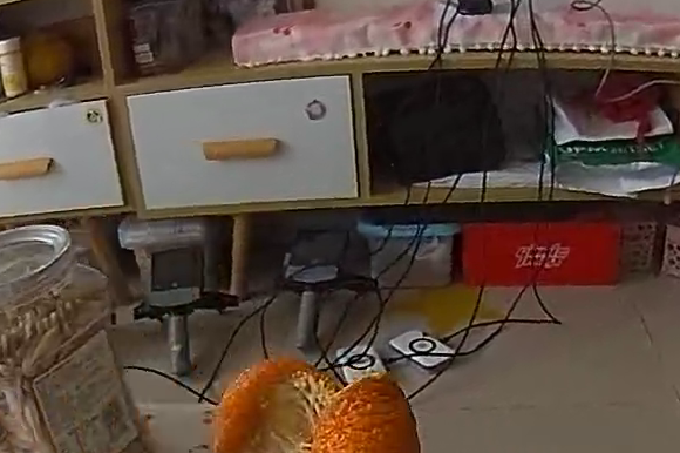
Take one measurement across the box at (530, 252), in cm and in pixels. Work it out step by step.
True size ≈ 27.6 cm
Edge pixels: (463, 252), (618, 252)
Size in pixels = 618 - 463 = 155 px
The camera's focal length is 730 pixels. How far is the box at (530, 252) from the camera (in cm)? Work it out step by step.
Depth = focal length × true size / size in pixels = 730 × 27.6 / 155 = 130.0 cm
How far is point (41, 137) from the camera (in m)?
1.099
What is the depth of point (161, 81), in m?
1.064
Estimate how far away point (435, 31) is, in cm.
105.7
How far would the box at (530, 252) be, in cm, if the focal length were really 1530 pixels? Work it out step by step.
Depth = focal length × true size / size in pixels = 1530 × 27.6 / 155 = 272.4 cm
